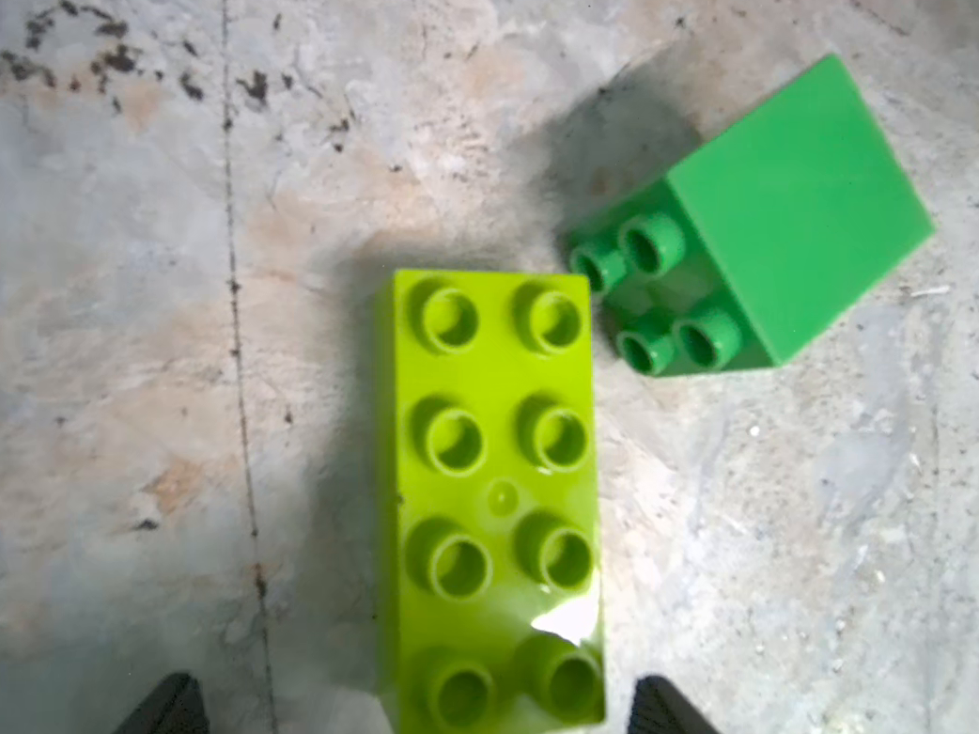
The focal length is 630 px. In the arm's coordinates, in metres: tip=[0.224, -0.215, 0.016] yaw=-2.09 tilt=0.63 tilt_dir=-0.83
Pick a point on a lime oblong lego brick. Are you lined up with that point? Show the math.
Lime oblong lego brick: at (491, 508)
Going straight down, the gripper lands at: (416, 693)
Offset right in the picture ≈ 0.010 m
Offset up in the picture ≈ 0.025 m
Picture right, in the arm's axes = (cos(yaw), sin(yaw)) = (cos(-2.09), sin(-2.09)) = (-0.496, -0.868)
Picture up, in the arm's axes = (-sin(yaw), cos(yaw)) = (0.868, -0.496)
Move = offset right · picture right + offset up · picture up = 0.010 · (-0.496, -0.868) + 0.025 · (0.868, -0.496) = (0.017, -0.021) m
New position = tip + move = (0.224, -0.215) + (0.017, -0.021) = (0.241, -0.236) m
Distance to move = √(0.017² + (-0.021)²) = 0.027 m
Lined up (within 0.02 m)? 0.027 ≥ 0.02, so no
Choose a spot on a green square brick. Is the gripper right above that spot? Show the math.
Green square brick: at (767, 228)
Going straight down, the gripper lands at: (416, 693)
Offset right in the picture ≈ 0.051 m
Offset up in the picture ≈ 0.065 m
Picture right, in the arm's axes = (cos(yaw), sin(yaw)) = (cos(-2.09), sin(-2.09)) = (-0.496, -0.868)
Picture up, in the arm's axes = (-sin(yaw), cos(yaw)) = (0.868, -0.496)
Move = offset right · picture right + offset up · picture up = 0.051 · (-0.496, -0.868) + 0.065 · (0.868, -0.496) = (0.031, -0.077) m
New position = tip + move = (0.224, -0.215) + (0.031, -0.077) = (0.255, -0.292) m
Distance to move = √(0.031² + (-0.077)²) = 0.083 m
Lined up (within 0.02 m)? 0.083 ≥ 0.02, so no
